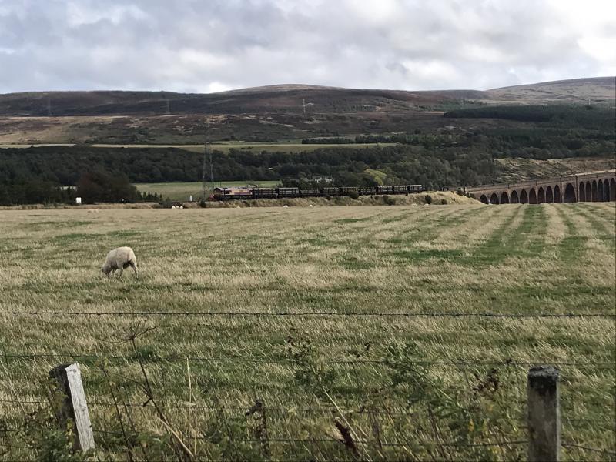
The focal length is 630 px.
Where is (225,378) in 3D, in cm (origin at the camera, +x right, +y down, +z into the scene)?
(-102, 184, 791)

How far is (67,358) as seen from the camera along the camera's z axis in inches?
354

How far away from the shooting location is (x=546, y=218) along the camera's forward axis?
44344 millimetres

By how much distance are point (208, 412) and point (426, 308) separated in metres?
7.46

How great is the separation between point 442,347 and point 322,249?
14.8 m

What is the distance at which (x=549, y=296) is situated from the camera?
14016 millimetres

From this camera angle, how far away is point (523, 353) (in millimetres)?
8984

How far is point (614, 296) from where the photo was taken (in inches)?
548

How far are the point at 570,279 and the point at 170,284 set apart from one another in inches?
403

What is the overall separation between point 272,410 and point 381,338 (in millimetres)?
3926

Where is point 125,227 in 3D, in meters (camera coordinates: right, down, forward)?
(-10.85, -0.21, 37.72)

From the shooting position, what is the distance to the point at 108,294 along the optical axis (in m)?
14.6

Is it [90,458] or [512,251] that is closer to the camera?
[90,458]

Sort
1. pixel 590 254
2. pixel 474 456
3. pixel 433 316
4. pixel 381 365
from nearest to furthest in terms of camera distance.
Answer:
pixel 474 456 → pixel 381 365 → pixel 433 316 → pixel 590 254

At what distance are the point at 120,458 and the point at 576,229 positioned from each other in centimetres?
3187

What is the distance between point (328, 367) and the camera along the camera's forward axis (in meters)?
7.99

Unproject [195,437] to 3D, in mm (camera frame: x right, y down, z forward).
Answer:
(-858, 1572, 4812)

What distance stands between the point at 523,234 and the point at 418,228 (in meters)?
6.21

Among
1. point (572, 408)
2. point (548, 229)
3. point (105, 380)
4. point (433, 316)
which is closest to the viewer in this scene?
point (105, 380)

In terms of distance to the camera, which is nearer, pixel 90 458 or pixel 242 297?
pixel 90 458

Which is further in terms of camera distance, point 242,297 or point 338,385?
point 242,297

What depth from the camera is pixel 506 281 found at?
15.9m

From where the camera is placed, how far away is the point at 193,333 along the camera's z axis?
34.6 ft
